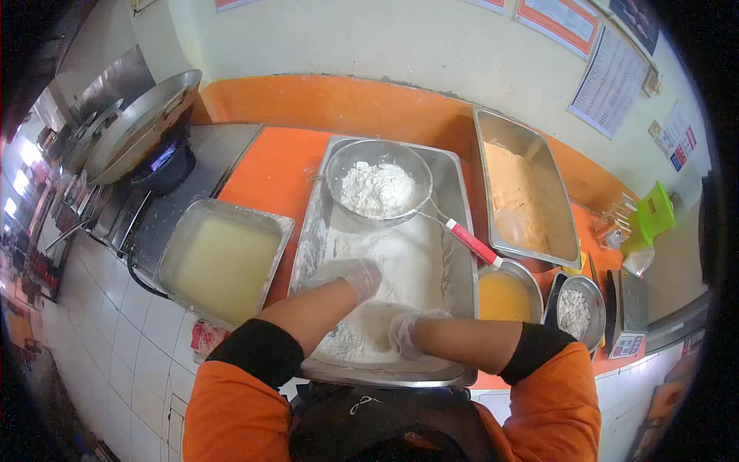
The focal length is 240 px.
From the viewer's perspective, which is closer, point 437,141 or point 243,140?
point 243,140

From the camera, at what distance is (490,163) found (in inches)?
27.73

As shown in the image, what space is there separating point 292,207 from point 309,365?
0.409 m

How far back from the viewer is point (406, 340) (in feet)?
1.045

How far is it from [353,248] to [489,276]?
1.110ft

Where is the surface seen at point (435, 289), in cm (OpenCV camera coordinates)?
(18.4, 13.6, 50.1)

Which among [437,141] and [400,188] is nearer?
[400,188]

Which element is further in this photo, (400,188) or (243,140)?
(243,140)

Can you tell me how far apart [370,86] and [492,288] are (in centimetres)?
75.5

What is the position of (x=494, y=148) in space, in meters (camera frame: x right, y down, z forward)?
(0.516, -0.298, 0.725)

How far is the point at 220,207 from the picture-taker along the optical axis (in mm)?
505

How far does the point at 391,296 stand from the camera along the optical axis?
50.4 cm

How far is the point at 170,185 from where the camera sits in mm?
638

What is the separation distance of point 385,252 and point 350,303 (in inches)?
8.28

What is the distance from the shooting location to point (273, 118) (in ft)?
3.149

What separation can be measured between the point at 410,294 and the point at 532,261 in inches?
12.52

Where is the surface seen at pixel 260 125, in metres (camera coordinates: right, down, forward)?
(-0.358, -0.398, 0.792)

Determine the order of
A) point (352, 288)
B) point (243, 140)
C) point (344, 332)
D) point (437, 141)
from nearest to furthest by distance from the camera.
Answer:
point (352, 288) < point (344, 332) < point (243, 140) < point (437, 141)

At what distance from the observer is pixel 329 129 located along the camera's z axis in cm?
98.2

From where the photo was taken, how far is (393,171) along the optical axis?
0.551 m

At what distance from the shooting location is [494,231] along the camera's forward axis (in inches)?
17.22

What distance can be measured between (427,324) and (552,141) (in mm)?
822

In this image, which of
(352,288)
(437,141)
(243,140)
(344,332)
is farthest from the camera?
(437,141)
